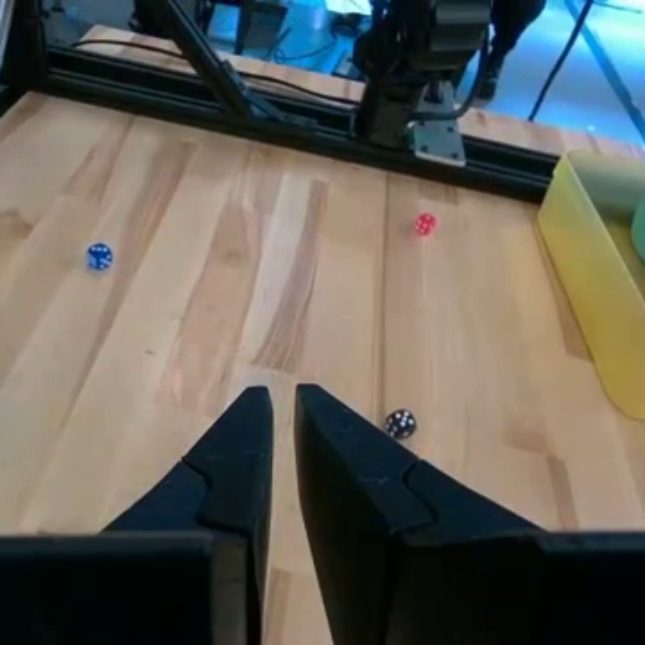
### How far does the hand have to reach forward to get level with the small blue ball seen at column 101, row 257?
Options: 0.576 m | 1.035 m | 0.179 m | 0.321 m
0.321 m

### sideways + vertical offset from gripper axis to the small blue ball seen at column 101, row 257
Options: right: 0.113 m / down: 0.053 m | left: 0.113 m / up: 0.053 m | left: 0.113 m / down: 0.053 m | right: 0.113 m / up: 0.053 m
left: 0.113 m / down: 0.053 m

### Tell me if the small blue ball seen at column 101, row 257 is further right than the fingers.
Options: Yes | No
No

